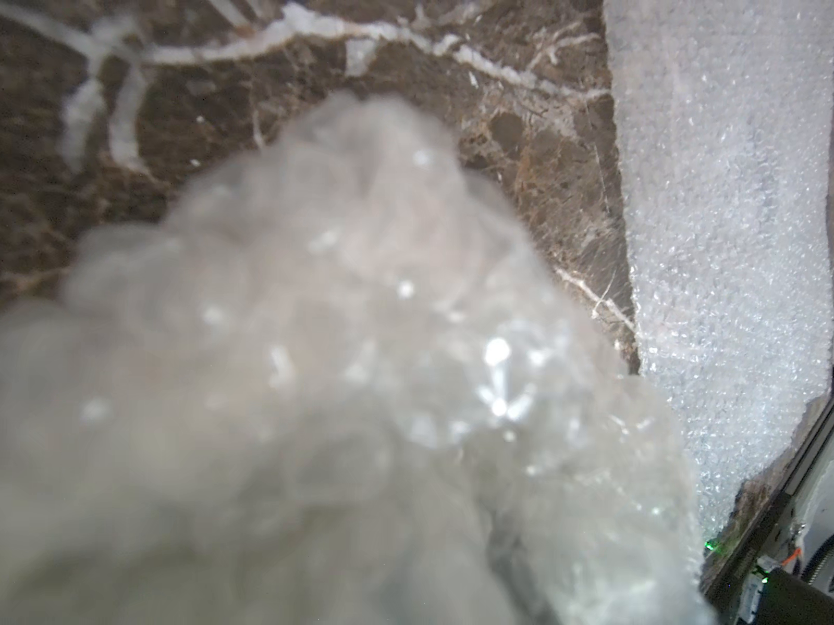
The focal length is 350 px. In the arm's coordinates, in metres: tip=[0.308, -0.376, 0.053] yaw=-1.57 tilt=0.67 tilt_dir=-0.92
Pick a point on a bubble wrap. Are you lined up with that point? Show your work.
Bubble wrap: pixel (721, 70)
Going straight down, the gripper lands at: (400, 452)
Error right in the picture ≈ 0.199 m
Error up in the picture ≈ 0.175 m
Picture right, in the arm's axes = (cos(yaw), sin(yaw)) = (cos(-1.57), sin(-1.57)) = (0.001, -1.000)
Picture up, in the arm's axes = (-sin(yaw), cos(yaw)) = (1.000, 0.001)
Move = error right × picture right + error up × picture up = 0.199 × (0.001, -1.000) + 0.175 × (1.000, 0.001) = (0.175, -0.199) m
Target = tip + move = (0.308, -0.376) + (0.175, -0.199) = (0.483, -0.575) m
Distance to move = √(0.175² + (-0.199)²) = 0.265 m
Lined up (within 0.02 m)? 0.265 ≥ 0.02, so no
